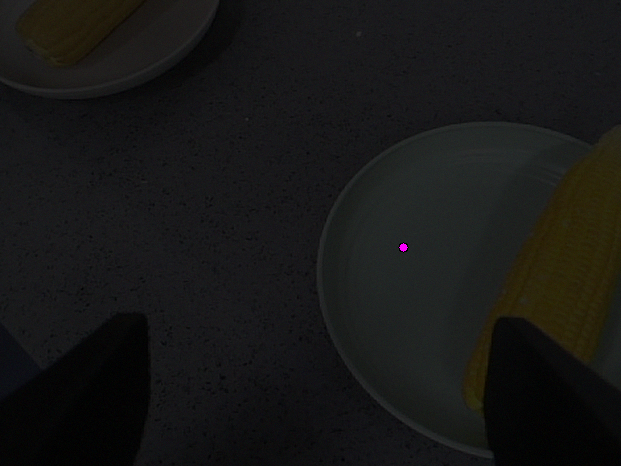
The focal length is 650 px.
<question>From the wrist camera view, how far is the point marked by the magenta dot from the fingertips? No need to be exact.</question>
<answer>10 inches.</answer>
